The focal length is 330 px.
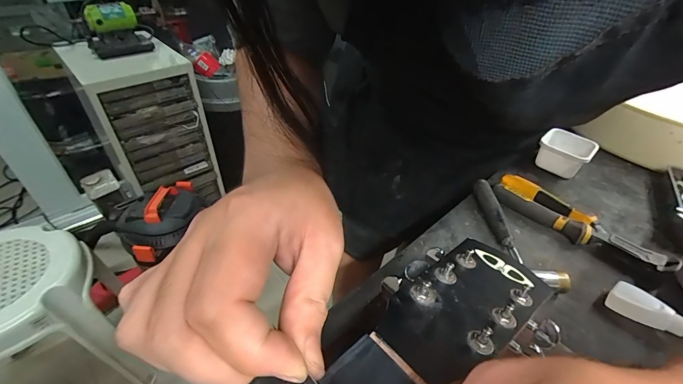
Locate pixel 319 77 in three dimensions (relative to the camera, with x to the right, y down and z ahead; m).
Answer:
(-0.028, -0.146, 0.419)

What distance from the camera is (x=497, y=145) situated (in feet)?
1.565

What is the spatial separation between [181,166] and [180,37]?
1.620 feet

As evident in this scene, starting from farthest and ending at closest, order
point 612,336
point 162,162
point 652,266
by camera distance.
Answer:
point 162,162 > point 652,266 > point 612,336

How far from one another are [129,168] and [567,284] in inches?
43.66

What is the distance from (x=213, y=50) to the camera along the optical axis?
1.241 meters

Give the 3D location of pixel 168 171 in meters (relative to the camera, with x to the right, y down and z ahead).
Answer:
(-0.571, -0.069, 1.094)

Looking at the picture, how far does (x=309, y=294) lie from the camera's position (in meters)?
0.162

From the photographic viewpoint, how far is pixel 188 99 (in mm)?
1024

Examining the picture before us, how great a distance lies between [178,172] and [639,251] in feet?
3.863

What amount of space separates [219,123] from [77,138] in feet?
2.395

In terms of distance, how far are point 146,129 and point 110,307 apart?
605 mm

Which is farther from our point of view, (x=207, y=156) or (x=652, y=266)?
(x=207, y=156)

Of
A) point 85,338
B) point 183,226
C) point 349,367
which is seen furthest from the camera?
point 183,226

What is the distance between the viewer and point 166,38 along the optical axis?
117.6 cm

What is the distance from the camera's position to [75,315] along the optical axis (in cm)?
74.4

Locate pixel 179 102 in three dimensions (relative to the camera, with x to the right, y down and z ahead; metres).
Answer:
(-0.496, -0.275, 1.019)

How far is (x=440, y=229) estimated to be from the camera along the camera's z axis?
42.3cm

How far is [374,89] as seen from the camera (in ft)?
1.703

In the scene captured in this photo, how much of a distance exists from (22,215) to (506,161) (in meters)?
2.128

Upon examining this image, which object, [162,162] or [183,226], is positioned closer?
[183,226]

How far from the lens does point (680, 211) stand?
1.360 ft
